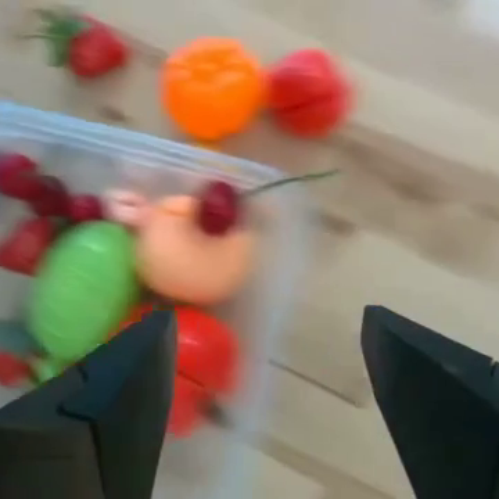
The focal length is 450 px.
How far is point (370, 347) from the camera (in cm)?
10.3
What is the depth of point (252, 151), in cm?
25.9
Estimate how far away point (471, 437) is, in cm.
6.8
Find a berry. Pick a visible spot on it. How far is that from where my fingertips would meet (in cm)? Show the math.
Where the fingertips would meet: pixel (284, 325), depth ≈ 10.9 cm
Berry: pixel (221, 200), depth ≈ 21.1 cm
Forward = object depth - fingertip depth = 21.1 - 10.9 = 10.2 cm
Right of the fingertips ≈ -2.0 cm
Down from the fingertips ≈ -4.1 cm
Distance = sqrt(forward^2 + right^2 + down^2) = sqrt(10.2^2 + (-2.0)^2 + (-4.1)^2) = 11.2 cm
